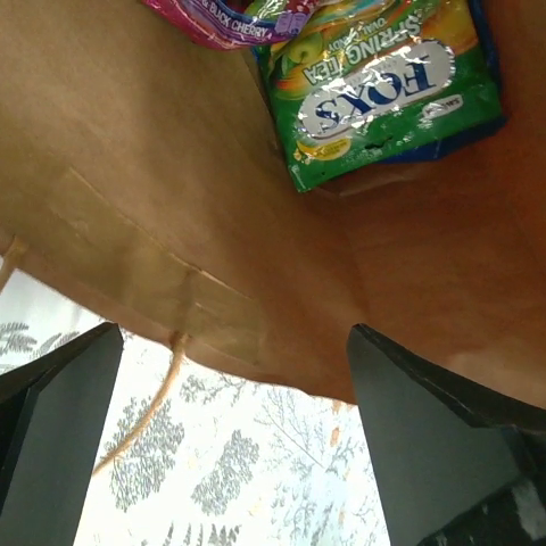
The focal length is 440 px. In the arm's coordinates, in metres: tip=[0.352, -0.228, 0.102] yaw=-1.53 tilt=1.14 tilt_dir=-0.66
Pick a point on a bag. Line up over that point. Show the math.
Bag: at (118, 145)
Spot straight below the gripper: (80, 309)
Offset right in the image ≈ 0.026 m
Offset up in the image ≈ 0.076 m
Image right, in the arm's axes = (cos(yaw), sin(yaw)) = (cos(-1.53), sin(-1.53)) = (0.041, -0.999)
Image up, in the arm's axes = (-sin(yaw), cos(yaw)) = (0.999, 0.041)
Move = offset right · image right + offset up · image up = 0.026 · (0.041, -0.999) + 0.076 · (0.999, 0.041) = (0.077, -0.023) m
Target = tip + move = (0.352, -0.228) + (0.077, -0.023) = (0.429, -0.251) m
Length of the move = √(0.077² + (-0.023)²) = 0.080 m
Lined up before moving (within 0.02 m)? 0.080 ≥ 0.02, so no
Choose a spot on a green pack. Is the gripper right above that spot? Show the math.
Green pack: at (381, 79)
Spot straight below the gripper: (80, 309)
Offset right in the image ≈ 0.174 m
Offset up in the image ≈ 0.132 m
Image right, in the arm's axes = (cos(yaw), sin(yaw)) = (cos(-1.53), sin(-1.53)) = (0.041, -0.999)
Image up, in the arm's axes = (-sin(yaw), cos(yaw)) = (0.999, 0.041)
Move = offset right · image right + offset up · image up = 0.174 · (0.041, -0.999) + 0.132 · (0.999, 0.041) = (0.139, -0.168) m
Target = tip + move = (0.352, -0.228) + (0.139, -0.168) = (0.491, -0.396) m
Length of the move = √(0.139² + (-0.168)²) = 0.218 m
Lined up (within 0.02 m)? 0.218 ≥ 0.02, so no
